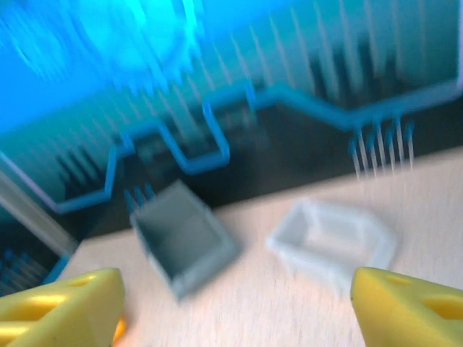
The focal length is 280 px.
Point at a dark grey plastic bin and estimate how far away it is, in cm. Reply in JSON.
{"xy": [189, 246], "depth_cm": 69.2}
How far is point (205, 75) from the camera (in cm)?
56.6
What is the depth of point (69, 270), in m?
0.84
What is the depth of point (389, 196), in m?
0.57
